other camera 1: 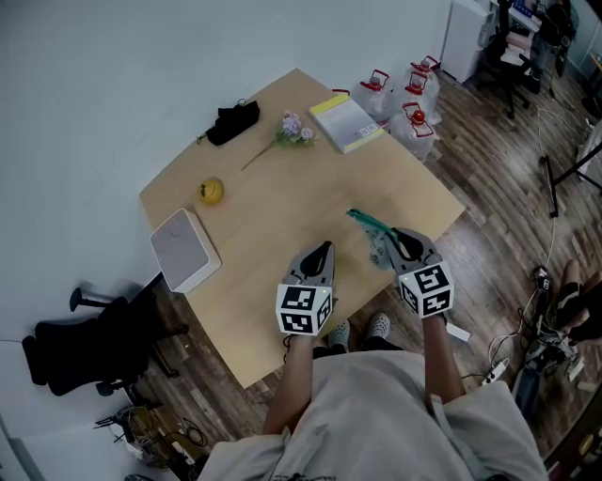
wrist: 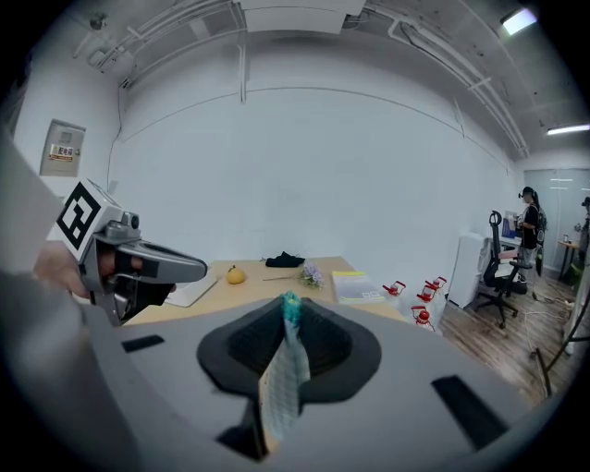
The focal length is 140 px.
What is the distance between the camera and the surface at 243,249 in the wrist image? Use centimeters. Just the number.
101.3

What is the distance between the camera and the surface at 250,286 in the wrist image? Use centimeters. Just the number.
66.0

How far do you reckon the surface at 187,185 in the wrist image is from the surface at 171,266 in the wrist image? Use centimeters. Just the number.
114.6

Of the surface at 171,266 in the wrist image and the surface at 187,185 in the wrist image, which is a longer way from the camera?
surface at 187,185 in the wrist image

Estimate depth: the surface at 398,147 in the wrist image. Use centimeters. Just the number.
90.5

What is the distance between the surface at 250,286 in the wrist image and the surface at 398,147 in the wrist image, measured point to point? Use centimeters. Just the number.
152.1

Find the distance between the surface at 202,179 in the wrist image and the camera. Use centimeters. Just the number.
90.5

